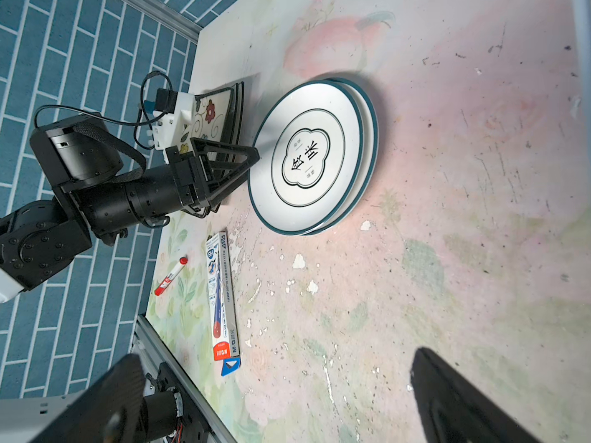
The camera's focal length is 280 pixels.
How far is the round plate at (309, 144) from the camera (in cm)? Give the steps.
Actual span ≈ 18.0 cm
Edges: (293, 234), (320, 81)
Apparent span = sqrt((320 - 293)^2 + (234 - 81)^2) = 155 px
Depth = focal length * actual span / apparent span = 280 * 18.0 / 155 = 32.5 cm
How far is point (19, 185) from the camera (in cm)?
58.3
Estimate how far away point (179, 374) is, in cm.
53.6
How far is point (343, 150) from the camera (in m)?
0.32
